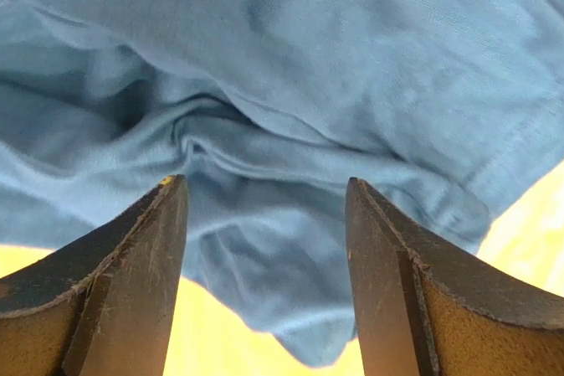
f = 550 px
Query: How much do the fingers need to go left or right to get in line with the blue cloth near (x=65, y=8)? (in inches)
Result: Left: 2.3 in.
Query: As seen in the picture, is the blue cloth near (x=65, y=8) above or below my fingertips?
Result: Above.
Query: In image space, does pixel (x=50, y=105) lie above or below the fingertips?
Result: Above.
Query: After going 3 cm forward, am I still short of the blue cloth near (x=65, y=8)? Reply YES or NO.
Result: YES.
